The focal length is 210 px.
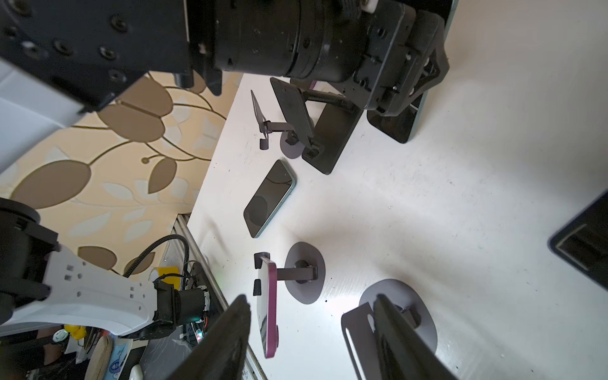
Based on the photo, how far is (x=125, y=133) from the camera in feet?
1.73

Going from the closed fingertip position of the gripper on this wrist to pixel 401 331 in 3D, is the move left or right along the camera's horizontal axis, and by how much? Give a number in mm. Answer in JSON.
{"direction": "right", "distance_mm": 30}

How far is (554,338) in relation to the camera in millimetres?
170

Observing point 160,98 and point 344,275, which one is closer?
point 344,275

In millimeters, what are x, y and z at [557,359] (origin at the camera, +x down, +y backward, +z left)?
(128, -167, -195)

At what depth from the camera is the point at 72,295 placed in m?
0.26

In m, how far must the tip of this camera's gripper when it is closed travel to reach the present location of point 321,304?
0.24

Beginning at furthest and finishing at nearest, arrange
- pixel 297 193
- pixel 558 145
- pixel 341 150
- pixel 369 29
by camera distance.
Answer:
pixel 297 193, pixel 341 150, pixel 558 145, pixel 369 29

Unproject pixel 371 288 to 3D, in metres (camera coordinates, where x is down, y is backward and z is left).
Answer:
(0.120, -0.266, -0.078)

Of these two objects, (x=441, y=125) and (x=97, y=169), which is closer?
(x=441, y=125)

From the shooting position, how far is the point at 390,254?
260mm

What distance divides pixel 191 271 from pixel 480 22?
0.69 m

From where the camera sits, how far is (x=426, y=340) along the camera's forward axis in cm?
22.2

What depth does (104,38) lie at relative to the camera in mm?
100

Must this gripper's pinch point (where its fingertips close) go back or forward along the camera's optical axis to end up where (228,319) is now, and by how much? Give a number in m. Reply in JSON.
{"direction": "back", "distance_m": 0.019}

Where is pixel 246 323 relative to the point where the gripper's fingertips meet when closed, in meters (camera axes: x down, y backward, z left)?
(0.005, 0.003, 0.027)

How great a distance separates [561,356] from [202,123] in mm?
756

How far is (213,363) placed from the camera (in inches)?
2.44

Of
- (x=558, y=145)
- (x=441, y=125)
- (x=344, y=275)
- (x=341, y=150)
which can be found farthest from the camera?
(x=341, y=150)

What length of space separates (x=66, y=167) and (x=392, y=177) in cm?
69.0

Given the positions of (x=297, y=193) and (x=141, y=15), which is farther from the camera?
(x=297, y=193)

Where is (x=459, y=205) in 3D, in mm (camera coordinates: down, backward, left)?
(20, -225, -158)

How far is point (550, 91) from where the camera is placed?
0.647 feet

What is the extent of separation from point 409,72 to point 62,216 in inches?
30.20

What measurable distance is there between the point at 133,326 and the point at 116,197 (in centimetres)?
36.5

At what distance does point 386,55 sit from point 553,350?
25.2cm

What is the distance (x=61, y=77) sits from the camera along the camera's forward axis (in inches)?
4.16
